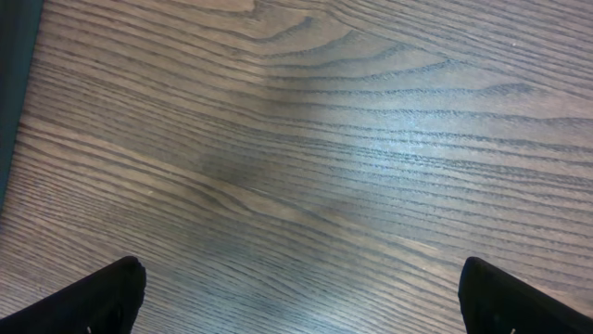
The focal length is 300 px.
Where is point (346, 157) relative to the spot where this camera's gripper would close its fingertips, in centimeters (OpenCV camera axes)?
(3.4, -4.1, 10.5)

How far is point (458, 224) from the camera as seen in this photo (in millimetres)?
198

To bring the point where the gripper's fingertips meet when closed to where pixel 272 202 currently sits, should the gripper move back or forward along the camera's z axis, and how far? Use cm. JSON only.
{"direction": "forward", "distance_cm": 10.9}

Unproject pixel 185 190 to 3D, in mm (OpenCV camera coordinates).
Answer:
(-77, 16, 208)

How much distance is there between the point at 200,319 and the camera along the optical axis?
0.213 m

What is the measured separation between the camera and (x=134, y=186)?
0.210 metres

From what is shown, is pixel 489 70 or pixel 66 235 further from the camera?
pixel 66 235

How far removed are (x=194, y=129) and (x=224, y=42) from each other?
6.2 cm

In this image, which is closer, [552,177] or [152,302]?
[552,177]

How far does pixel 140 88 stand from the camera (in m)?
0.205

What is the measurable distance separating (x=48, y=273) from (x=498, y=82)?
33.9cm

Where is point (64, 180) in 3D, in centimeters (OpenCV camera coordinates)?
(-16.7, 0.9, 21.3)

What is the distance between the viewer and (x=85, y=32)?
20.5 cm

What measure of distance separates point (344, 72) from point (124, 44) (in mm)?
151

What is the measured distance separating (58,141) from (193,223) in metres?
0.112

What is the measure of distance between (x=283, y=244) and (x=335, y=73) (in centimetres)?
11.9

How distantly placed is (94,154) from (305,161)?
14.8 centimetres

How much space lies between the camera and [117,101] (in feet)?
0.679

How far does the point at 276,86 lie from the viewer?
0.200 meters

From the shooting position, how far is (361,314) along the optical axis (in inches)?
8.11

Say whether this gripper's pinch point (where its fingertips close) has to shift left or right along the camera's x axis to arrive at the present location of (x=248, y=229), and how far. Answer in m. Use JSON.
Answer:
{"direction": "left", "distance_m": 0.033}

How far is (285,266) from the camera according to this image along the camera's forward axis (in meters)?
0.207

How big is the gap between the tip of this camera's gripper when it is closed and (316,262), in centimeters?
11.5

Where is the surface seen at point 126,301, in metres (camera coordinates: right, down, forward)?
(-0.049, 0.038, 0.085)
